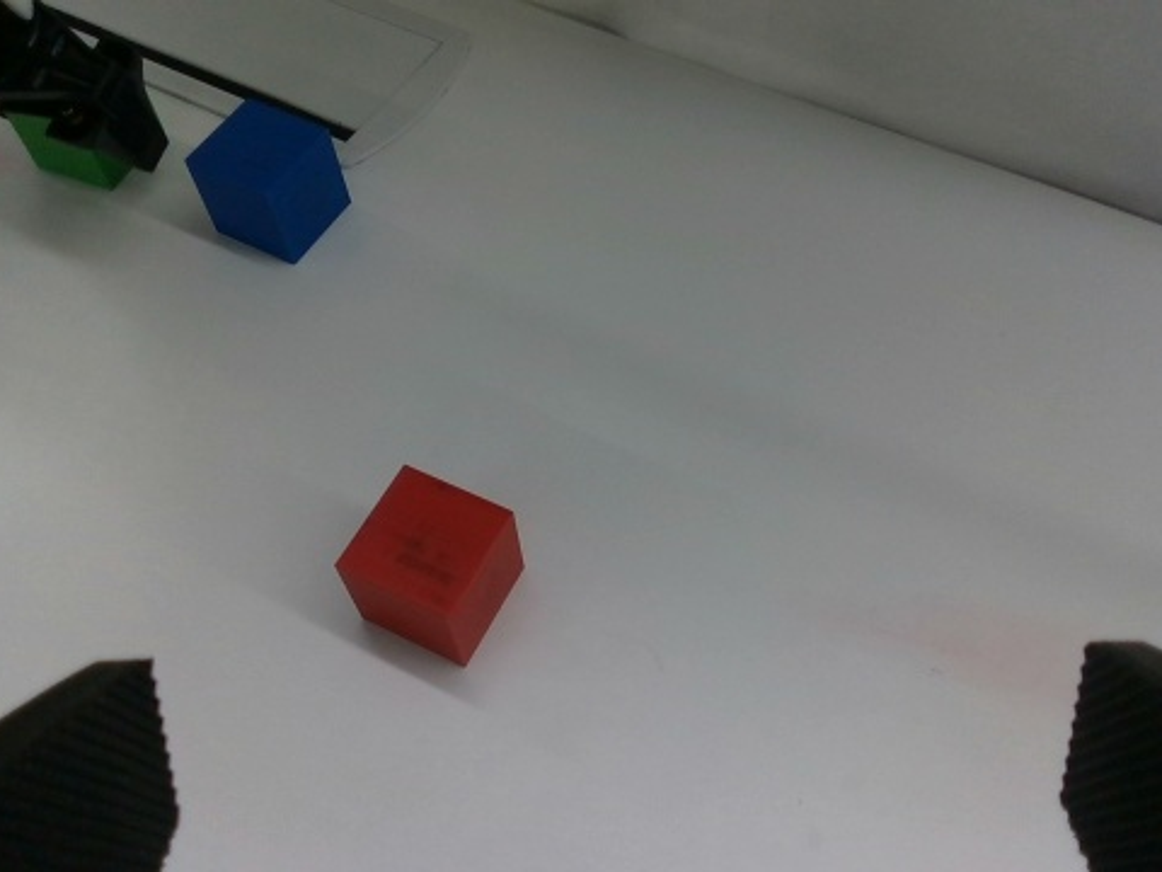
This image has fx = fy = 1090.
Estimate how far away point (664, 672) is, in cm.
43.4
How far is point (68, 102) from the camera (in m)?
0.526
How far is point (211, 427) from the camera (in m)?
0.500
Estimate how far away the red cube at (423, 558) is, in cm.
43.6
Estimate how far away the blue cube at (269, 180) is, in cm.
56.4
